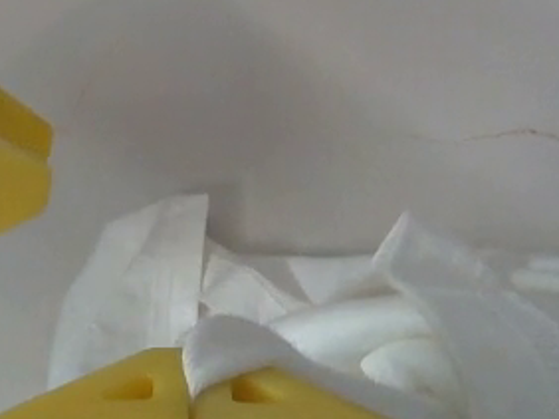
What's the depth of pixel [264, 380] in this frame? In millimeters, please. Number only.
86
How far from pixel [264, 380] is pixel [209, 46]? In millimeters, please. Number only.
367
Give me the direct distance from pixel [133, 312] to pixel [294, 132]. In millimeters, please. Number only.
115
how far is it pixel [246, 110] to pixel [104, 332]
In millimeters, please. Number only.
133
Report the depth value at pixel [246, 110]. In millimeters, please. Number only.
397
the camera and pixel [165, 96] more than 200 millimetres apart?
Yes
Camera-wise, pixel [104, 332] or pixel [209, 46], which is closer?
pixel [104, 332]
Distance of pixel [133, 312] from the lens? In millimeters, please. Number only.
336
